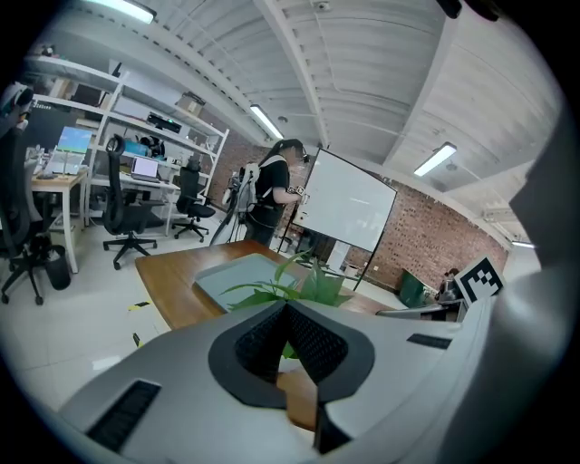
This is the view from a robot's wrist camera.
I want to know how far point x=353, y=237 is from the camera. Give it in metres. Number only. 1.571
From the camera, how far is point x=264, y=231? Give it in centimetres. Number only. 109.5
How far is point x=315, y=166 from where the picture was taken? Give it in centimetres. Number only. 142.2
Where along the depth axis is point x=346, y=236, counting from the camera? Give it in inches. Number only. 61.6
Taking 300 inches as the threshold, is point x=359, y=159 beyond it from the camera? nope
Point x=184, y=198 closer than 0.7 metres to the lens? nope
